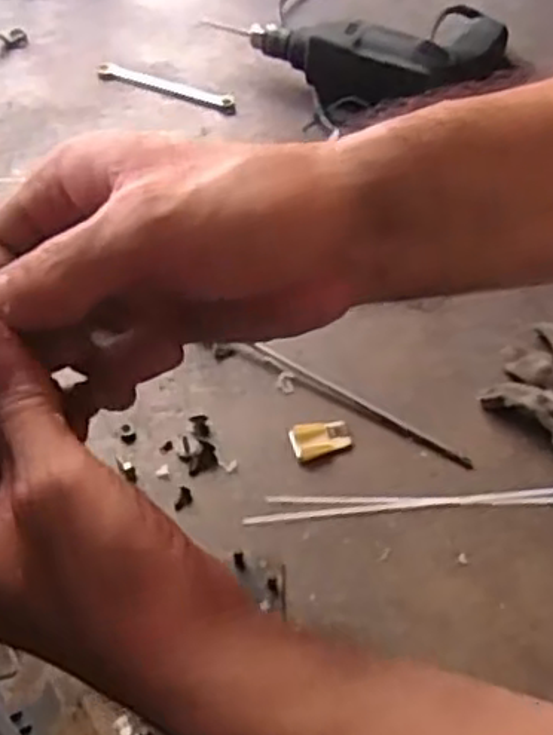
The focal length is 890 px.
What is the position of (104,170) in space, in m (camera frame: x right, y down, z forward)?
(-0.050, -0.058, 0.271)

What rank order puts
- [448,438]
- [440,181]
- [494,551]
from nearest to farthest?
[440,181] < [494,551] < [448,438]

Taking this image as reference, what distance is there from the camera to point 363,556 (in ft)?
1.925

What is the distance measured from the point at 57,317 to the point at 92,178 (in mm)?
44

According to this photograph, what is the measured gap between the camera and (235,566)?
0.575 metres

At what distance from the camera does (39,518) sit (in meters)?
0.240

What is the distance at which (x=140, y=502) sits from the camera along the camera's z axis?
0.812ft

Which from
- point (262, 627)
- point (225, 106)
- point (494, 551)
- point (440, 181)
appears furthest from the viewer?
point (225, 106)

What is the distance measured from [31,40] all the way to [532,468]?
749 mm

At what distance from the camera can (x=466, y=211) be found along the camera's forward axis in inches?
11.33

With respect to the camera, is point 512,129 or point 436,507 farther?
point 436,507

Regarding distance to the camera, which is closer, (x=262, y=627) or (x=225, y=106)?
(x=262, y=627)

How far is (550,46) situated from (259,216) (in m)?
0.909

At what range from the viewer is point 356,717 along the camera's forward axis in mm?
243

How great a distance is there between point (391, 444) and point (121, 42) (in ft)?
2.032

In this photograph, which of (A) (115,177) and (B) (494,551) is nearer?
(A) (115,177)

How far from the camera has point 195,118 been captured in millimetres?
938

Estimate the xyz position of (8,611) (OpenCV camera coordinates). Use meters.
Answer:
(-0.074, 0.068, 0.246)

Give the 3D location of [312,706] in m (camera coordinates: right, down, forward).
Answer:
(0.010, 0.095, 0.242)

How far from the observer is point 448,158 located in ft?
0.927

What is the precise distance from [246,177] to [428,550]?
392 mm

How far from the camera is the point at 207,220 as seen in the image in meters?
0.252

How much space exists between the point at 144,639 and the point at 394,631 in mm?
334
